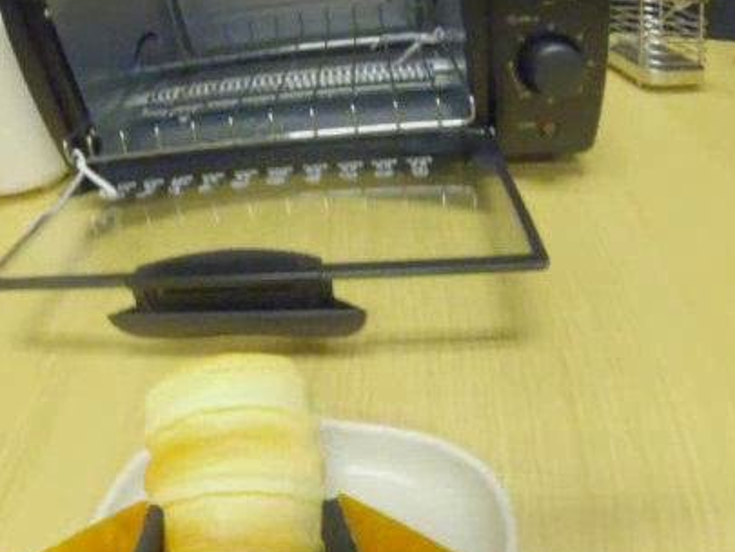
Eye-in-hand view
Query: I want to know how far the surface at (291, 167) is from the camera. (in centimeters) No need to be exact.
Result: Maybe 33 cm.
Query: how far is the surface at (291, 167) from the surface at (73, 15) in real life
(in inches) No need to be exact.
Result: roughly 7 in
